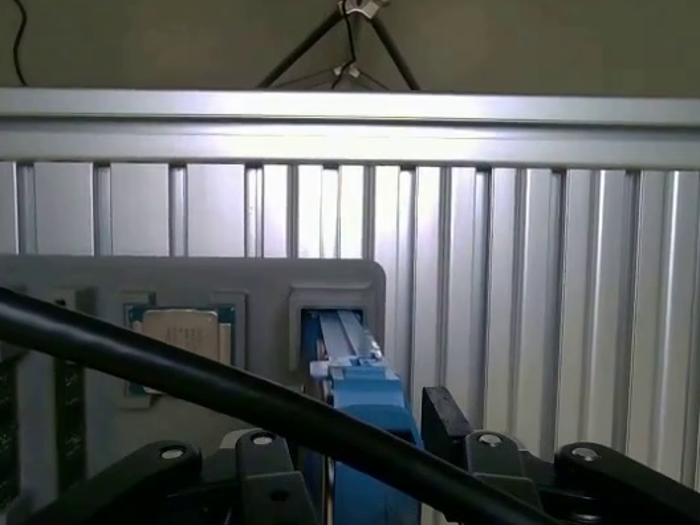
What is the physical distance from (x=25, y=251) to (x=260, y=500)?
24.3 cm

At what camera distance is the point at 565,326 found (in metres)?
0.286

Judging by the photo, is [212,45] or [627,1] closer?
[212,45]

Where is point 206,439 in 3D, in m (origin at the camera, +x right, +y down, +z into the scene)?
(-0.075, 0.092, 0.266)

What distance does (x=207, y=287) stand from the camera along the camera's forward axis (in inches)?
10.24

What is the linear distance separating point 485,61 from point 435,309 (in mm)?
1008

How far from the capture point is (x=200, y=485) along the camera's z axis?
0.308 feet

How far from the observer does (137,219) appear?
26.5cm

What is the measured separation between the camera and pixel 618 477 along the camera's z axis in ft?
0.303

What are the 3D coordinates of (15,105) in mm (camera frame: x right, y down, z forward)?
(-171, -81, 257)

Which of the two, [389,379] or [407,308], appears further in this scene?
[407,308]

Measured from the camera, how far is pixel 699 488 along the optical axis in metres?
0.296

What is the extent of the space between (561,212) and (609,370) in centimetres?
9.0

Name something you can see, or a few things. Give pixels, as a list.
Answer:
- black cable [102,346]

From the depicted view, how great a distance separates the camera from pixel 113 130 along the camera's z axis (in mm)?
264

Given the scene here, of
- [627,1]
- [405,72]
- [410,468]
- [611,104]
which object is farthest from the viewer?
[627,1]

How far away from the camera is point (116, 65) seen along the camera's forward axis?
1067 millimetres

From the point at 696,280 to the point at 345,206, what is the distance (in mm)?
196
